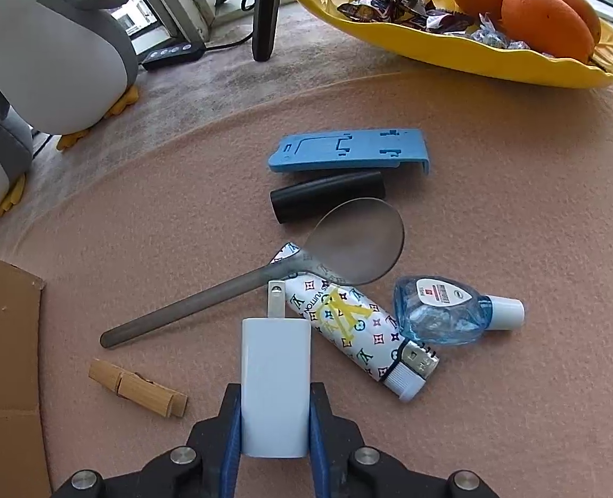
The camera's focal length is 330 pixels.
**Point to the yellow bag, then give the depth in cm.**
not in the image

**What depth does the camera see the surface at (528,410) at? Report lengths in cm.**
10.3 cm

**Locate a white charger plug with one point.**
(274,381)

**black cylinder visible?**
yep

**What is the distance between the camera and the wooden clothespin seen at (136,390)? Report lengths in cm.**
12.7 cm

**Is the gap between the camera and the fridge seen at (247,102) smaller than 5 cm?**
not in frame

